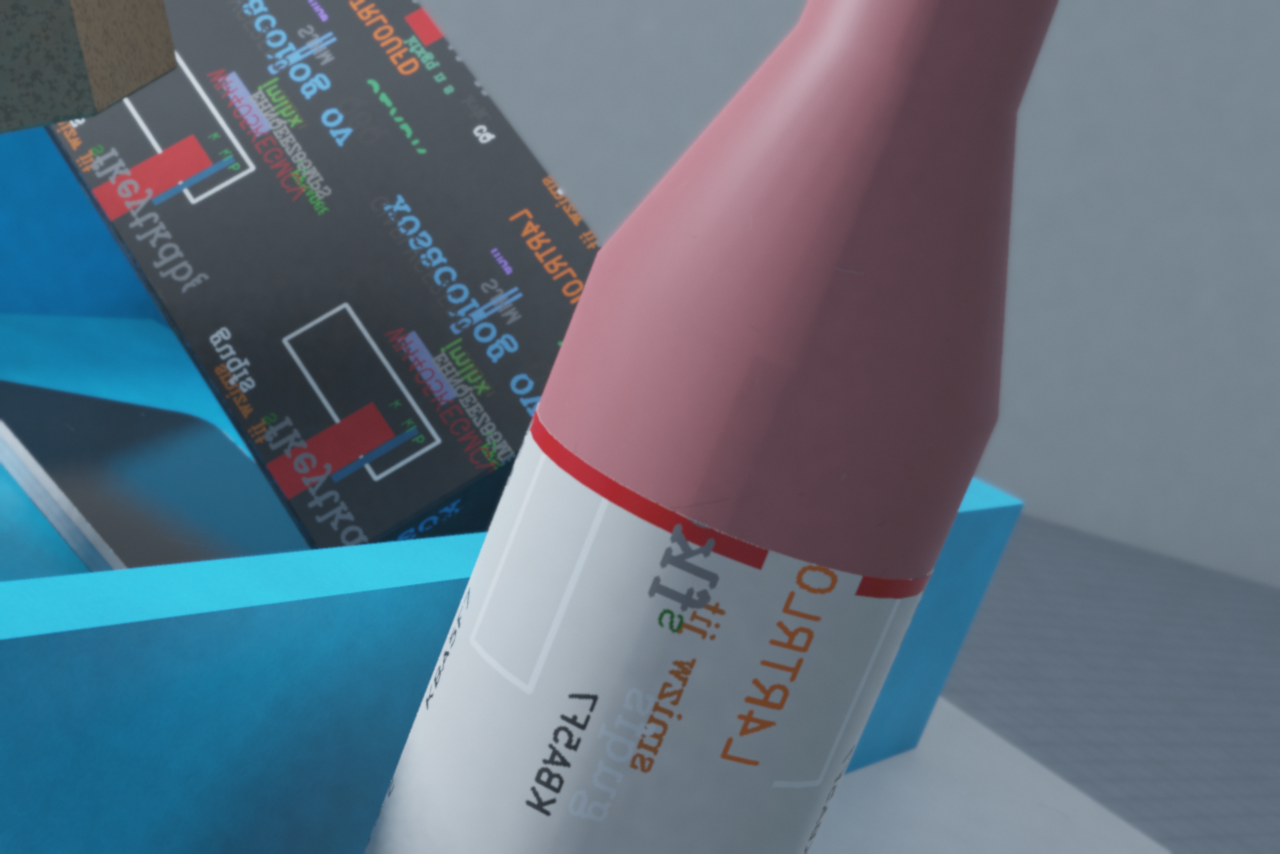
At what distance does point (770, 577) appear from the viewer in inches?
11.44

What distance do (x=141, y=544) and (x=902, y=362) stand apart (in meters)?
0.269

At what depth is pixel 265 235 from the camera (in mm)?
520

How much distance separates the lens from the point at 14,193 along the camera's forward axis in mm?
656

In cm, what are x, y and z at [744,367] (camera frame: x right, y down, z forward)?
(1.3, -0.8, 28.5)

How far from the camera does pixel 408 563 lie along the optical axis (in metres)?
0.361

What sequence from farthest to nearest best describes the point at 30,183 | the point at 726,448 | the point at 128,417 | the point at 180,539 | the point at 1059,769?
the point at 1059,769, the point at 30,183, the point at 128,417, the point at 180,539, the point at 726,448

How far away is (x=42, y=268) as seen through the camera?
0.680 m

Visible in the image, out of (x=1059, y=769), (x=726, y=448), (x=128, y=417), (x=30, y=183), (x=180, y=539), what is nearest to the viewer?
(x=726, y=448)

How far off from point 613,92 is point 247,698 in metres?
3.617

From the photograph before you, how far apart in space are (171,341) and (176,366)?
0.027m

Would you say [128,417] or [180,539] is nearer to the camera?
[180,539]

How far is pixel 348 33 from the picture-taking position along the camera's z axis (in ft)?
1.784

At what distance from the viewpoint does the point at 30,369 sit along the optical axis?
63.2 centimetres

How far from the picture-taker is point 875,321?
28.6 cm

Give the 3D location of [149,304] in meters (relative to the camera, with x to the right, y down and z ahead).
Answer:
(-0.158, -0.040, 0.728)

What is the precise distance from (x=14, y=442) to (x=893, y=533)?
31.1cm

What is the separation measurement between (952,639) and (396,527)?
0.185 metres

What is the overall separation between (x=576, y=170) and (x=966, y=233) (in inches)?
143.78

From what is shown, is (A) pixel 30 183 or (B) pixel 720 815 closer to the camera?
(B) pixel 720 815

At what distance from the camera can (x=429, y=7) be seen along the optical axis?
12.244 ft

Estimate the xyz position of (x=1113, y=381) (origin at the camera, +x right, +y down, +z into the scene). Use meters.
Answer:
(0.933, -0.090, 4.447)

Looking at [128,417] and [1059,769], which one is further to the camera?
[1059,769]
